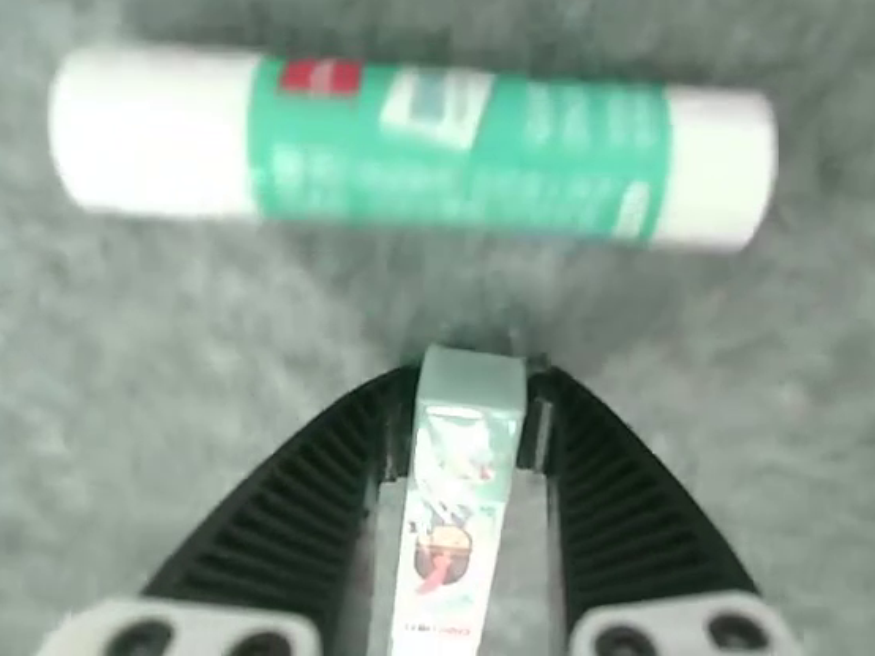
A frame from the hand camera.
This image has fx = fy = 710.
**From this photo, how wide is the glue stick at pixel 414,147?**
0.8 in.

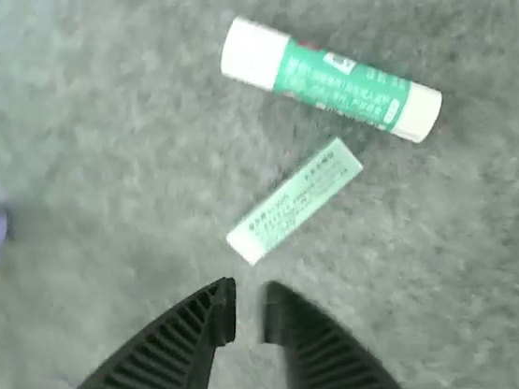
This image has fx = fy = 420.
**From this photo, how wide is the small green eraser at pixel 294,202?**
0.7 in.

